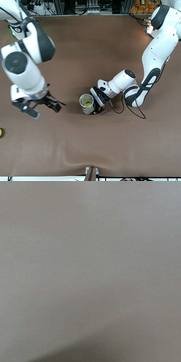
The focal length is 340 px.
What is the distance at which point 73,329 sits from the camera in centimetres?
44.5

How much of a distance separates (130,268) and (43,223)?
126mm

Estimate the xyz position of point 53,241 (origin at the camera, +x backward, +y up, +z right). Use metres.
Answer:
(-0.437, 0.039, -0.048)

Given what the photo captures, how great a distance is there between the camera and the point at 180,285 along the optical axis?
0.429 metres

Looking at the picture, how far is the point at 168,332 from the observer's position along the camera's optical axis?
0.436 meters

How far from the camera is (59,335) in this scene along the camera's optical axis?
0.447 m

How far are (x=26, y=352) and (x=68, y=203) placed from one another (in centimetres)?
20.3

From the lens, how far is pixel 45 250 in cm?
43.9

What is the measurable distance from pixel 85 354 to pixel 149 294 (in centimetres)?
11.5

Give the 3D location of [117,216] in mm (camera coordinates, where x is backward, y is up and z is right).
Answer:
(-428, 70, 35)

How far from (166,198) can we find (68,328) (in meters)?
0.209

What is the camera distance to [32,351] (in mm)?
452

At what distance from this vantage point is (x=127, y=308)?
0.437 meters

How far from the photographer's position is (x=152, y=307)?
435 mm

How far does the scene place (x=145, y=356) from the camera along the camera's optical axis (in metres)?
0.441

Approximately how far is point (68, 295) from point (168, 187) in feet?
0.616

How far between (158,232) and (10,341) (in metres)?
0.240

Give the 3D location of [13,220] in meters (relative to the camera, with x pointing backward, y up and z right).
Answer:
(-0.438, 0.066, -0.099)
